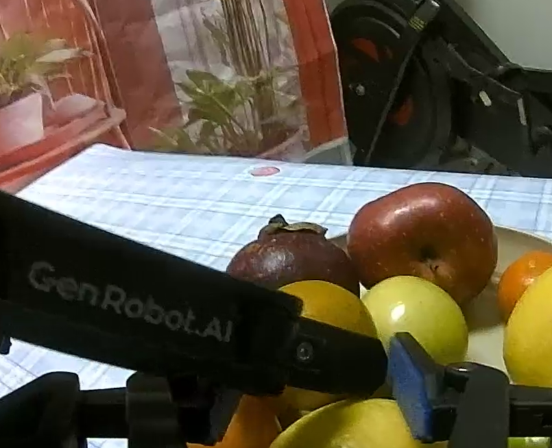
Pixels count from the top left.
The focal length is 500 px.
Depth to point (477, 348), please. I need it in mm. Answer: 210 millimeters, roughly.
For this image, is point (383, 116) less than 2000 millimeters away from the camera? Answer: yes
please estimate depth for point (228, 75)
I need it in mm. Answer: It's roughly 1048 millimeters from the lens.
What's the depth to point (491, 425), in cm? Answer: Looks like 7.3 centimeters.
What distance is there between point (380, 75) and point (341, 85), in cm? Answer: Best guess: 14.4 centimeters.
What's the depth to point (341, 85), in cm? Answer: It's 130.1 centimeters away.
